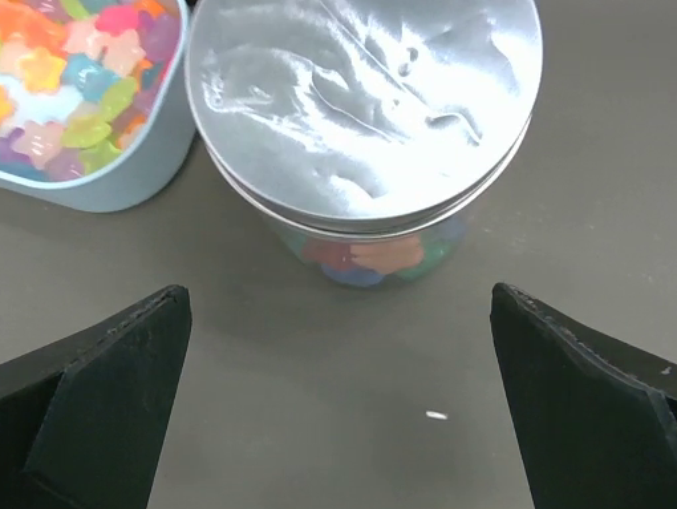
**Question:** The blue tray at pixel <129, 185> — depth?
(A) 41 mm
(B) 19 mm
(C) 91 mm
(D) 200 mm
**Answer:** (D) 200 mm

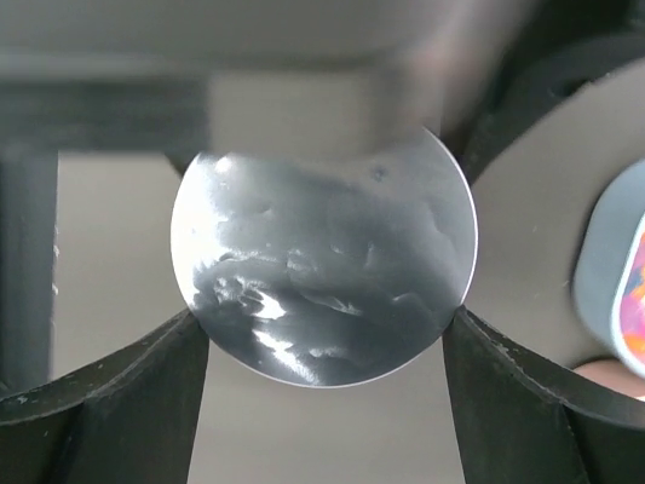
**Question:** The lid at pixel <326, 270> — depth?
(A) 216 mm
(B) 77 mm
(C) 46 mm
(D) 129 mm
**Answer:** (D) 129 mm

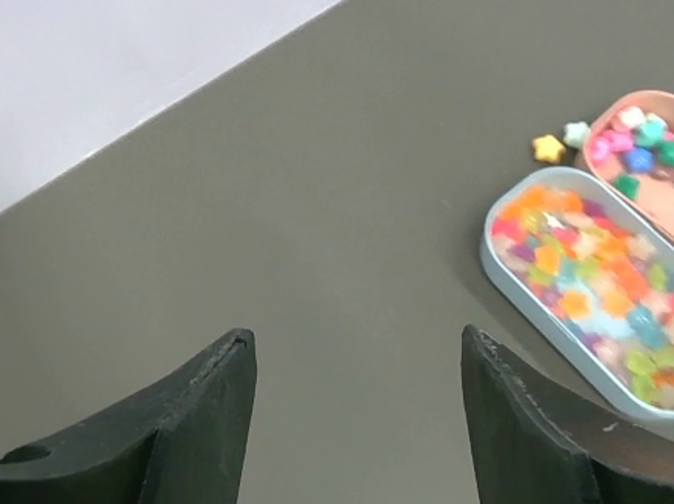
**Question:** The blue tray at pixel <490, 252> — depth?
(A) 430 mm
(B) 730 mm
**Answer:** (A) 430 mm

